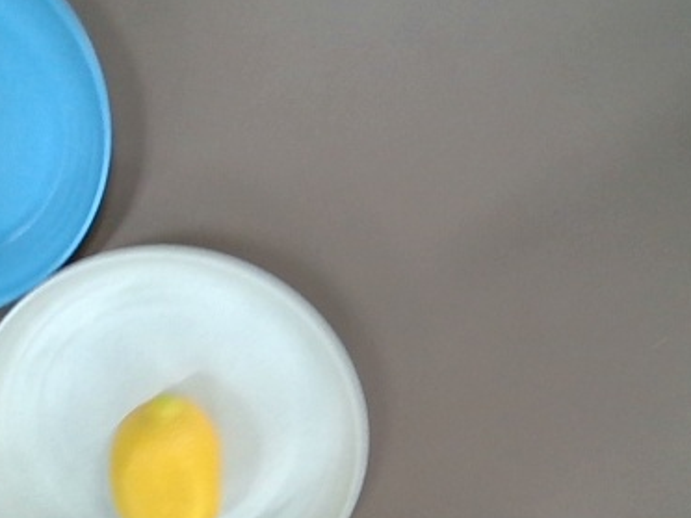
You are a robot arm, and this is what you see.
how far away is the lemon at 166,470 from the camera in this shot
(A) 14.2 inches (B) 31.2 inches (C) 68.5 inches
(A) 14.2 inches
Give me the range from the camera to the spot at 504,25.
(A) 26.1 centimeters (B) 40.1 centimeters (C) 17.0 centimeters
(B) 40.1 centimeters
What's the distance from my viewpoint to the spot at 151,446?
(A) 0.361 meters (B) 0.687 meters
(A) 0.361 meters
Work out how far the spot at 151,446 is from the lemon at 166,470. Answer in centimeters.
1.5 centimeters.
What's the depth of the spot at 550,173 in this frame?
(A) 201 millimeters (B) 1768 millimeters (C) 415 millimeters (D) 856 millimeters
(C) 415 millimeters
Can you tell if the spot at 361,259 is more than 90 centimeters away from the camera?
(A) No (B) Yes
(A) No
